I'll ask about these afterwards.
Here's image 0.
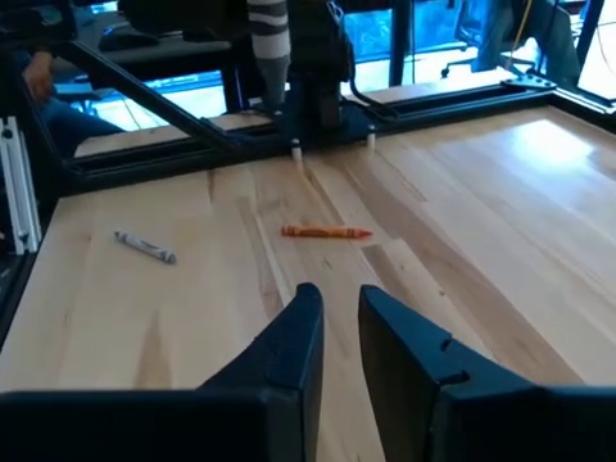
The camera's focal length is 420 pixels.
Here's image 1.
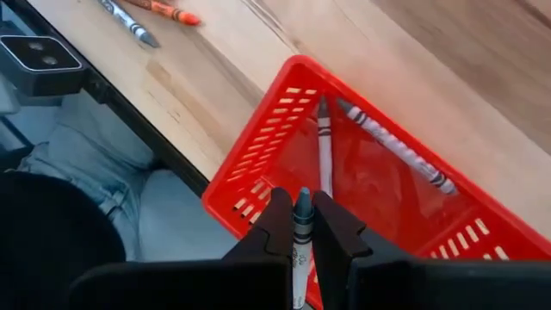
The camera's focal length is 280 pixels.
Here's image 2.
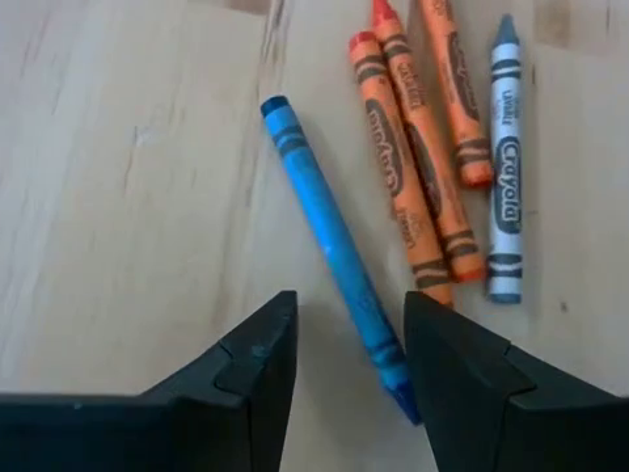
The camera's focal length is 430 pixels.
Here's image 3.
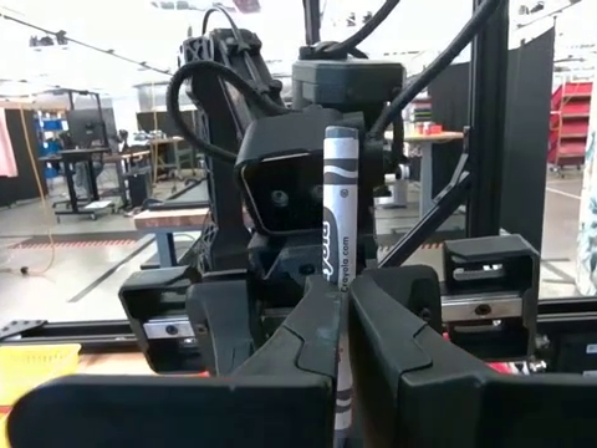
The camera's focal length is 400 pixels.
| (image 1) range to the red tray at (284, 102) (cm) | 15.7 |
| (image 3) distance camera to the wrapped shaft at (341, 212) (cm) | 10.6 |
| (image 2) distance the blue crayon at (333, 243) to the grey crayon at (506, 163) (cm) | 5.6 |
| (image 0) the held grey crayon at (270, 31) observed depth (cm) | 9.2 |
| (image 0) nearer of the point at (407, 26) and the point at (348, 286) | point at (348, 286) |
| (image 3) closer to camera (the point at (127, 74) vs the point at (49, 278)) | point at (49, 278) |
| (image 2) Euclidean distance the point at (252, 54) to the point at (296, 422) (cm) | 10.2 |
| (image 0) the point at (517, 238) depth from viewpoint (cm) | 40.1 |
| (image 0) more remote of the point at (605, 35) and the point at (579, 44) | point at (605, 35) |
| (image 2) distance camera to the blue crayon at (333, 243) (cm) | 10.9 |
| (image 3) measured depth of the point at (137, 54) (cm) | 506.9 |
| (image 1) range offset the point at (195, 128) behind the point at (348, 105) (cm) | 5.8 |
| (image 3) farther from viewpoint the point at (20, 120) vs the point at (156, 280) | point at (20, 120) |
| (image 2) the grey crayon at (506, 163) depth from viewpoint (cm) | 12.0 |
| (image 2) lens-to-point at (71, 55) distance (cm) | 11.6 |
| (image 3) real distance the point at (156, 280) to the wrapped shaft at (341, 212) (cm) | 11.9 |
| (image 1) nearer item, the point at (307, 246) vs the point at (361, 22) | point at (307, 246) |
